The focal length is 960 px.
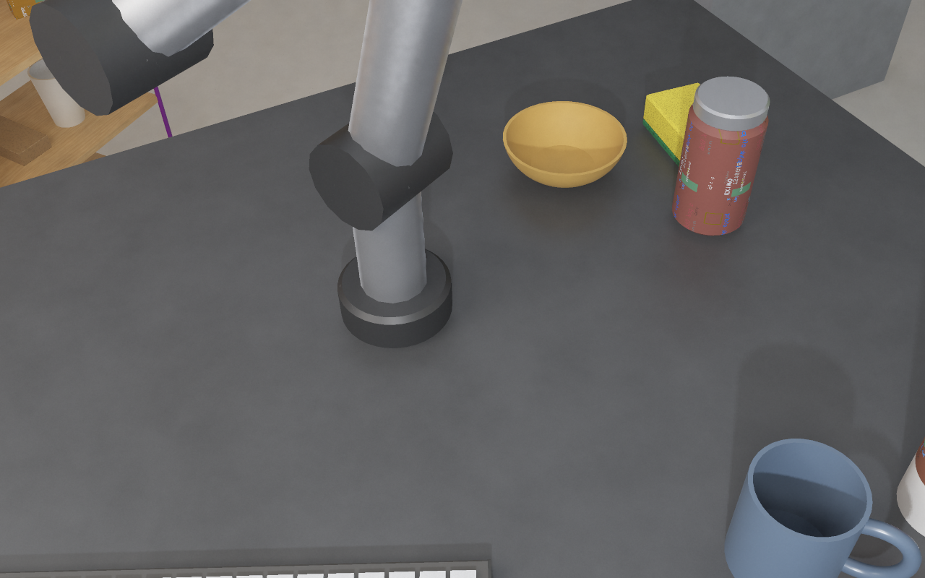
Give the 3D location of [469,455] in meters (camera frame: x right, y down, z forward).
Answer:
(0.005, 0.118, 0.674)

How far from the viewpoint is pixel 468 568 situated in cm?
59.8

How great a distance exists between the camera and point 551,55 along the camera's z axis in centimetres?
103.2

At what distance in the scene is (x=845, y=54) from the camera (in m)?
2.23

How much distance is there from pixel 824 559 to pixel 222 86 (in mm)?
2152

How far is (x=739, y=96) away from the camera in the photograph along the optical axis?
2.472 ft

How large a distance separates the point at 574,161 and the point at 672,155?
9.3cm

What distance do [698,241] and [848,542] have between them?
1.107 ft

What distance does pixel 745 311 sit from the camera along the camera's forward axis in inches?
30.08

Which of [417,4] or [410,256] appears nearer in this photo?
[417,4]

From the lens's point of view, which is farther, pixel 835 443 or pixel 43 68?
pixel 43 68

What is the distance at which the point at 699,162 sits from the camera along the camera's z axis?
2.541ft

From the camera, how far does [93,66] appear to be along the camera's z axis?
0.52 meters

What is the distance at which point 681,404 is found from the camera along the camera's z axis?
701 millimetres

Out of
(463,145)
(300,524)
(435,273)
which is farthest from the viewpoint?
(463,145)

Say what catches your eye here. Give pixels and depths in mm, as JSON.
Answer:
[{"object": "mug", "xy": [809, 506], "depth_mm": 617}]

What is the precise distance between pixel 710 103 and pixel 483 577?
0.40m

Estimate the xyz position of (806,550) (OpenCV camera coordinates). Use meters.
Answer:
(0.195, 0.148, 0.541)
